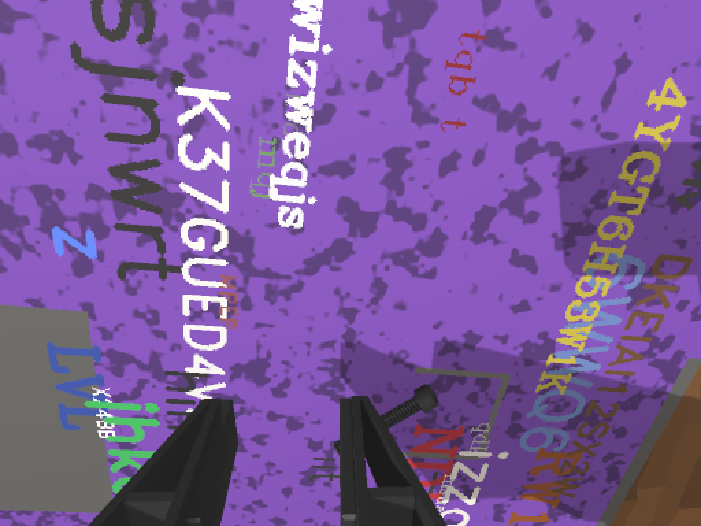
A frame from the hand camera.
need distance point column 279, row 425 to the bolt at column 407, row 408
=> 4.3 centimetres.
Depth estimate for the bolt at column 407, row 408, please.
=> 14.9 centimetres.
Compute the depth of point column 279, row 425 in camera coordinates.
=> 15.7 centimetres.
Which is nearer in depth, point column 55, row 371 or point column 316, row 188?
=> Point column 316, row 188.
depth from camera for point column 58, row 512
=> 17.0 centimetres.
